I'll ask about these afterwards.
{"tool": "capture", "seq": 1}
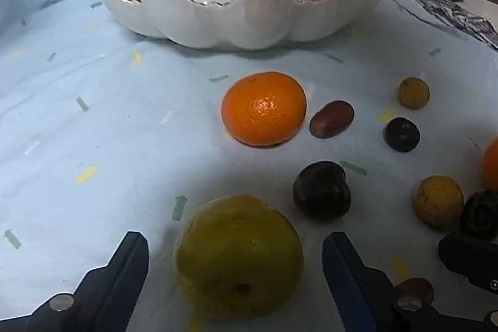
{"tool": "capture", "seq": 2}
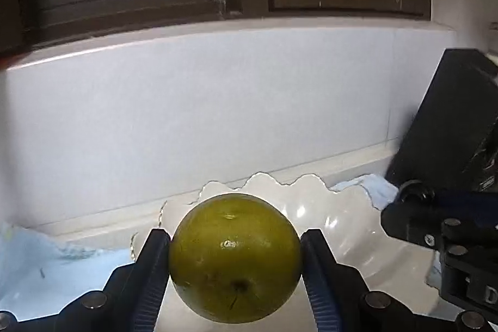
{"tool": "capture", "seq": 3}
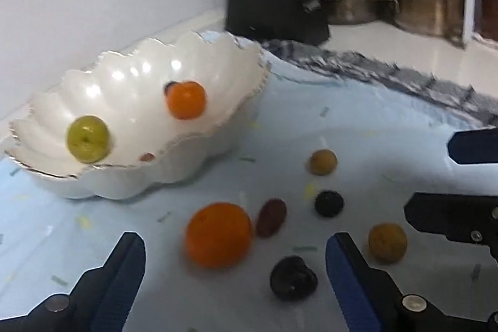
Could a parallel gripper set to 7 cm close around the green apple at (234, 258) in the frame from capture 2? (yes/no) Yes.
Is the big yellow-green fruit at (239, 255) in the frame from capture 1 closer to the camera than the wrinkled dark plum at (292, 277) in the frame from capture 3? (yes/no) Yes.
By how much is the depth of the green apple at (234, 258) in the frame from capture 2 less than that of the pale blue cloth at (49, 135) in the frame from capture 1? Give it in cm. 10.6
